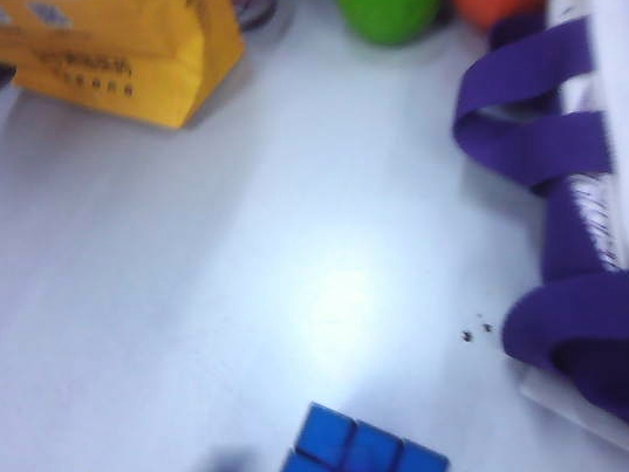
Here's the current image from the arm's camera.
camera-to-spot at (16, 86) minus camera-to-spot at (184, 388)? Round it.
Just about 14 cm.

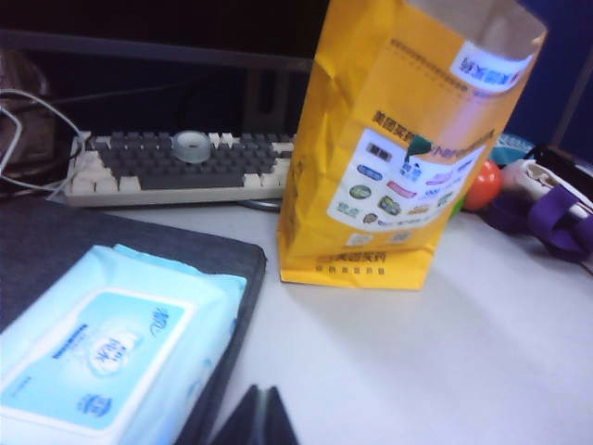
camera-to-spot at (255, 119) minus camera-to-spot at (372, 276)? Round it.
Just about 20 cm.

